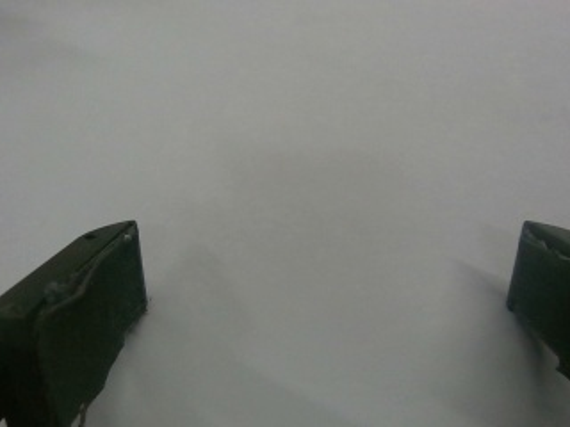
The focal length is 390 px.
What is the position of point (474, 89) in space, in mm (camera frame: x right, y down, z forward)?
(74, -48, 148)

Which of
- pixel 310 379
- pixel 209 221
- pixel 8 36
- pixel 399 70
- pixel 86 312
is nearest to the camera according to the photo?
pixel 86 312

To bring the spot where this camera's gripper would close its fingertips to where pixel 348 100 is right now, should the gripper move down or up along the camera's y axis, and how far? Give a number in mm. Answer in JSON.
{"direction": "up", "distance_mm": 49}

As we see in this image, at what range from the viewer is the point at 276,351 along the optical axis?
0.301 feet

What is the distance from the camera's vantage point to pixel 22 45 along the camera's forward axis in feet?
0.57

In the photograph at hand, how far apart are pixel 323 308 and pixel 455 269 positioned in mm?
38

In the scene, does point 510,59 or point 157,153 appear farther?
point 510,59

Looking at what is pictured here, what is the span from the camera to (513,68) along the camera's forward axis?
0.16 meters

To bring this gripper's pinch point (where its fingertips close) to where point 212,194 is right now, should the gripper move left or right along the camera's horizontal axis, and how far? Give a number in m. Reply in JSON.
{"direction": "left", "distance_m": 0.033}

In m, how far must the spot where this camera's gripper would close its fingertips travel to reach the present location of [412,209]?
0.03

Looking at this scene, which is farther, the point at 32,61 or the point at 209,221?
the point at 32,61

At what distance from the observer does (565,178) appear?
0.397ft

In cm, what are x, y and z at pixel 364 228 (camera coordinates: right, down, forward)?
(2.3, 0.4, 11.1)

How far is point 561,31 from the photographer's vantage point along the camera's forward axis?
0.17 metres

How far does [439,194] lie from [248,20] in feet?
0.41

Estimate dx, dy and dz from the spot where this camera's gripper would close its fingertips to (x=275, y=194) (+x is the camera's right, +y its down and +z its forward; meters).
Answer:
(-0.014, -0.012, 0.007)

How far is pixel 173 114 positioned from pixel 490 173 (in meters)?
0.11

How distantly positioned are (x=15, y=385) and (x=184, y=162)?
84mm

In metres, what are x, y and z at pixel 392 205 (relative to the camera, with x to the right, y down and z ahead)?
(0.032, -0.002, 0.116)

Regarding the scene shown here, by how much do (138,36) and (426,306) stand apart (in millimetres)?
165

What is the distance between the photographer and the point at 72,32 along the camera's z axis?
0.18 meters

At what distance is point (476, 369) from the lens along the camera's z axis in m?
0.09

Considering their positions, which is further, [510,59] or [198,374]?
[510,59]

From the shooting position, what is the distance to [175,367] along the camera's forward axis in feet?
0.30

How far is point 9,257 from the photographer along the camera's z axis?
0.357ft

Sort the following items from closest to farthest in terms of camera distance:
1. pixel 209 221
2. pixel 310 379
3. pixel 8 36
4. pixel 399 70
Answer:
pixel 310 379
pixel 209 221
pixel 399 70
pixel 8 36

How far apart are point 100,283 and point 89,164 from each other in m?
0.07
